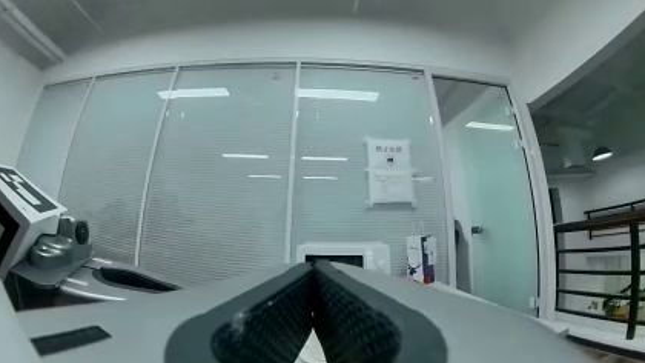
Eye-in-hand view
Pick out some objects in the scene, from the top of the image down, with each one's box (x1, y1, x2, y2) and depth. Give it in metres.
glass door: [435, 77, 539, 315], 1.896 m
white paper notice: [366, 138, 412, 171], 1.594 m
white paper notice: [369, 169, 415, 205], 1.516 m
white microwave: [296, 241, 390, 274], 0.967 m

